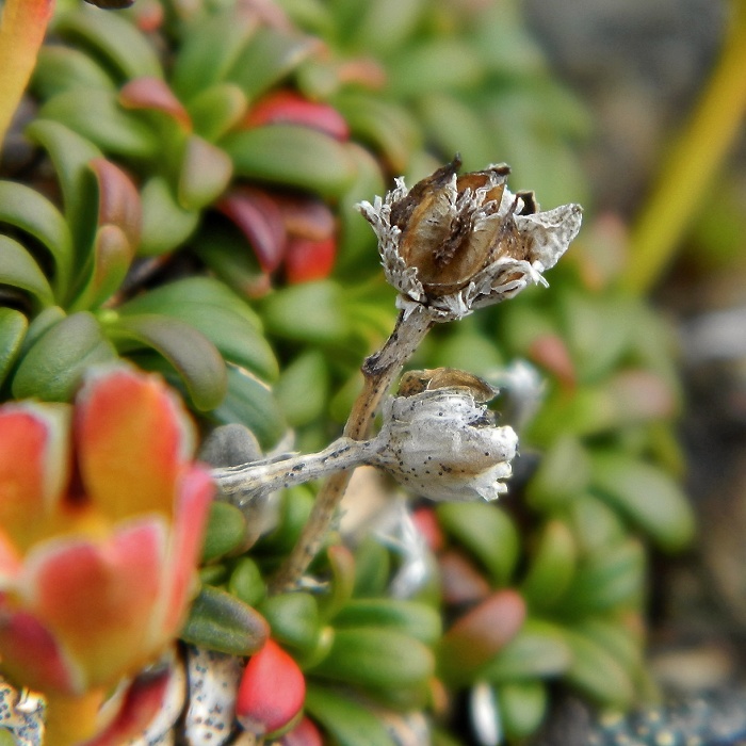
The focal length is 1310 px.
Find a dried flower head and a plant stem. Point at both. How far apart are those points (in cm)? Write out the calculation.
Dried flower head: at (466, 239), depth ≈ 5.1 cm
Plant stem: at (355, 432), depth ≈ 5.5 cm
Difference in the image plane ≈ 0.9 cm
Depth difference = 5.5 - 5.1 = 0.4 cm
Straight-line distance = √(difference in the image plane² + depth difference²) = √(0.9² + 0.4²) = 1.0 cm
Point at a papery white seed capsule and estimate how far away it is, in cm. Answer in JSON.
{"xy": [446, 446], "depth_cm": 5.1}
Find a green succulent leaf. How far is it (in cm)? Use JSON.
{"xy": [211, 320], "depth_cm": 6.2}
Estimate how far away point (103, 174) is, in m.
0.062
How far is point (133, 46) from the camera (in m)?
0.070
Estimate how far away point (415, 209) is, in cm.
5.1
